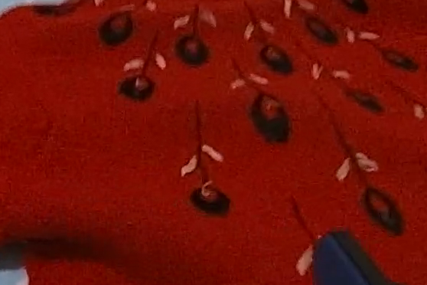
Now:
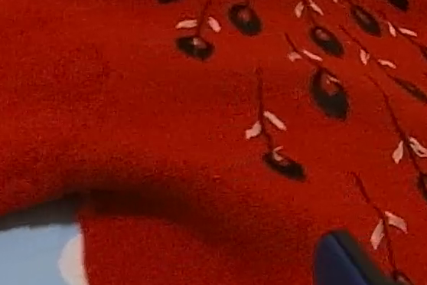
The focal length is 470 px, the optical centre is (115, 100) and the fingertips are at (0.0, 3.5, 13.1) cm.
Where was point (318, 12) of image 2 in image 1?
[269, 31]
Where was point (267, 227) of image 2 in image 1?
[197, 261]
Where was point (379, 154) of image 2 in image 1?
[321, 175]
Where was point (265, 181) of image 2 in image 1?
[198, 215]
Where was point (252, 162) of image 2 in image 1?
[187, 198]
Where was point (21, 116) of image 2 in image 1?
out of view
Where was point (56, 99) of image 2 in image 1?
[7, 156]
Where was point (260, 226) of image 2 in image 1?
[191, 260]
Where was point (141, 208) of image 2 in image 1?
[80, 252]
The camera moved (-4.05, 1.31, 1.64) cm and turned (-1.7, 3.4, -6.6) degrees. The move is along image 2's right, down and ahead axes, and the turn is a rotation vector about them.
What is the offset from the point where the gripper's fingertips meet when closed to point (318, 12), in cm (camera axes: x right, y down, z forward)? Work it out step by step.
In image 1: (269, 31)
Lens distortion: too large to triangulate
Depth ≈ 26.6 cm
Right of the camera ≈ 12.5 cm
Down from the camera ≈ -5.4 cm
Offset = (right, down, depth) - fingertips = (12.5, -5.4, 26.6) - (0.0, 3.5, 13.1) = (12.5, -8.9, 13.5) cm
Would closing now pinch that exact spot? no
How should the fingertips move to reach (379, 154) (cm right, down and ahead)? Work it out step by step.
In image 1: (321, 175)
Lens distortion: too large to triangulate
Depth ≈ 18.2 cm
Right of the camera ≈ 11.6 cm
Down from the camera ≈ 2.4 cm
Offset = (right, down, depth) - fingertips = (11.6, 2.4, 18.2) - (0.0, 3.5, 13.1) = (11.6, -1.1, 5.1) cm
Would closing now pinch that exact spot? no
